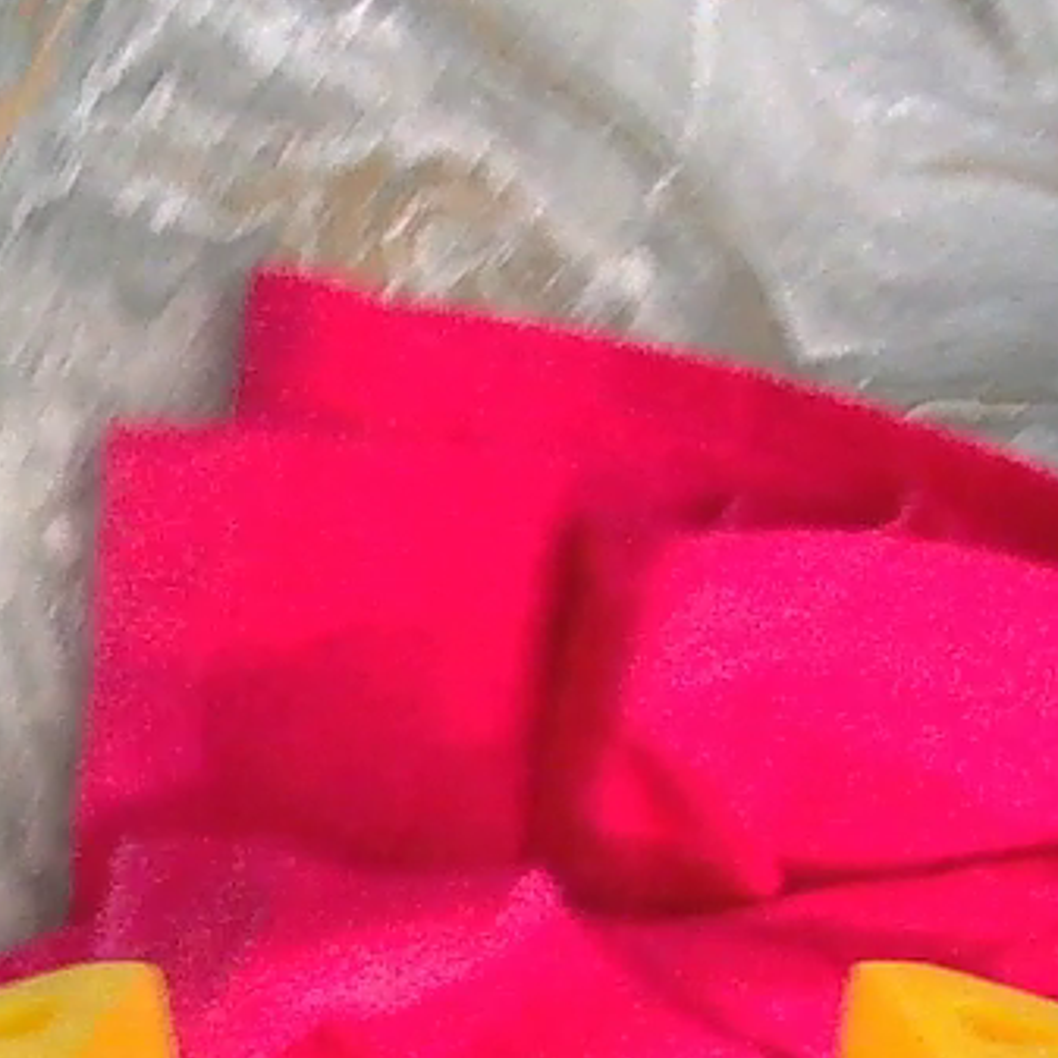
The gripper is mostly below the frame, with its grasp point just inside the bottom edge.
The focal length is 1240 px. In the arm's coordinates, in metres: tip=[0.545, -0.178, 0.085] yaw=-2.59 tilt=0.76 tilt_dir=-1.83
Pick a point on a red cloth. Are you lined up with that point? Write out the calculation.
Red cloth: pixel (572, 692)
Spot straight below the gripper: (303, 937)
Offset right in the picture: about 0.039 m
Offset up in the picture: about 0.023 m
Picture right, in the arm's axes = (cos(yaw), sin(yaw)) = (cos(-2.59), sin(-2.59)) = (-0.852, -0.524)
Picture up, in the arm's axes = (-sin(yaw), cos(yaw)) = (0.524, -0.852)
Move = offset right * picture right + offset up * picture up = 0.039 * (-0.852, -0.524) + 0.023 * (0.524, -0.852) = (-0.021, -0.040) m
New position = tip + move = (0.545, -0.178) + (-0.021, -0.040) = (0.524, -0.218) m
Length of the move = sqrt((-0.021)^2 + (-0.040)^2) = 0.045 m
Lined up (within 0.02 m)? 0.045 >= 0.02, so no
